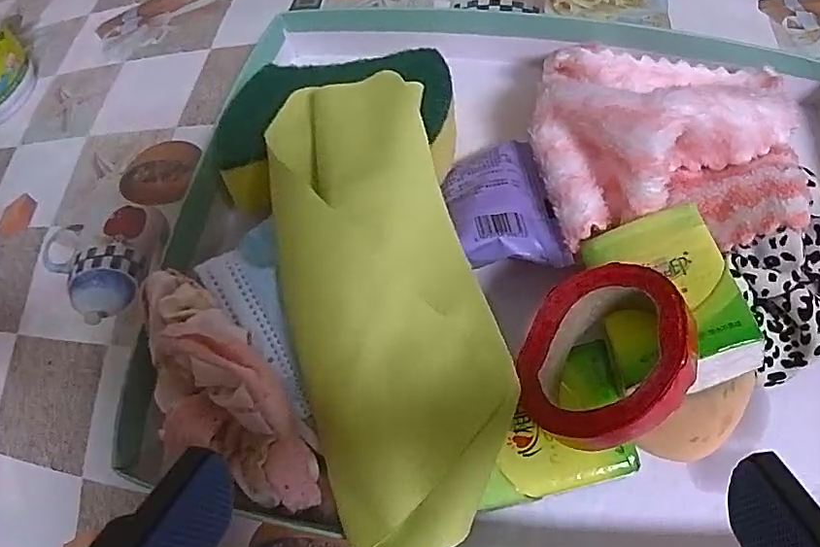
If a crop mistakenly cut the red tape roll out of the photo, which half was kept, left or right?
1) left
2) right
1
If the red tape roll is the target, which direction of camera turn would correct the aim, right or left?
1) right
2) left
1
